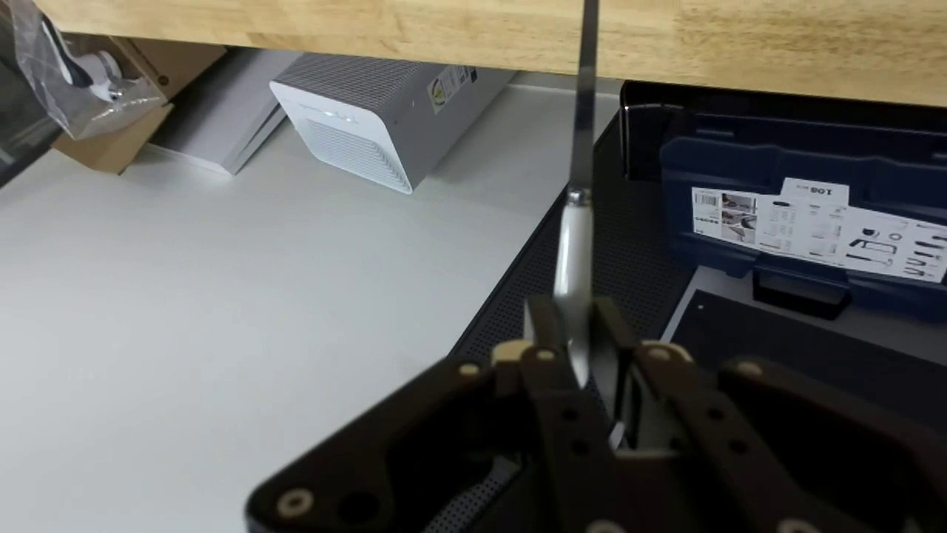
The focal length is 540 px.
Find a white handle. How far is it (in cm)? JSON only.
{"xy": [573, 263], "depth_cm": 15.5}
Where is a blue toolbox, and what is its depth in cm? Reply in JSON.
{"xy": [803, 178], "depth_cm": 62.9}
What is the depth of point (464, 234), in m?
1.16
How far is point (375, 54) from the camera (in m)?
0.55
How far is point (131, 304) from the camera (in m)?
1.42
